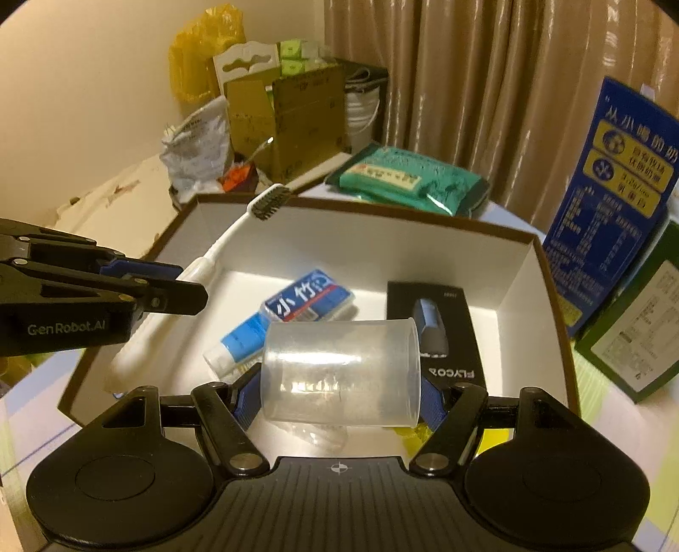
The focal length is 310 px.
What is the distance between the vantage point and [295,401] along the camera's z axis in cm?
11.8

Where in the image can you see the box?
[516,272]

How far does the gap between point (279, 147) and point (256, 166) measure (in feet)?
0.443

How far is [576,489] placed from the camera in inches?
1.52

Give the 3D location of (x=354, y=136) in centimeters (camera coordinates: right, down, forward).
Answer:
(6.7, -70.6, 130.6)

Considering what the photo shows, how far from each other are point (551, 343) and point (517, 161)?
1154 mm

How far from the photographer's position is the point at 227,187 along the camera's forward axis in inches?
36.18

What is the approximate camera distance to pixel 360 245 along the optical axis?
30.4cm

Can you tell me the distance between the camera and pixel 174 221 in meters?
0.269

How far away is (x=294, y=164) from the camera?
1.090 m

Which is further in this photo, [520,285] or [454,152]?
[454,152]

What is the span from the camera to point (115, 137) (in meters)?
1.074

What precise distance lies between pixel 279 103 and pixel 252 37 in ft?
2.514

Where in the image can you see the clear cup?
(340, 374)

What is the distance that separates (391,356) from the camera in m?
0.121

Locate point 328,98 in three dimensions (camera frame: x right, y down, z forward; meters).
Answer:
(-0.040, -0.738, 1.044)

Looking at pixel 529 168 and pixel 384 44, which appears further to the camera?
pixel 384 44

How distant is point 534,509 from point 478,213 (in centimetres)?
47.3

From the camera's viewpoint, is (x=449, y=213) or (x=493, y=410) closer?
(x=493, y=410)
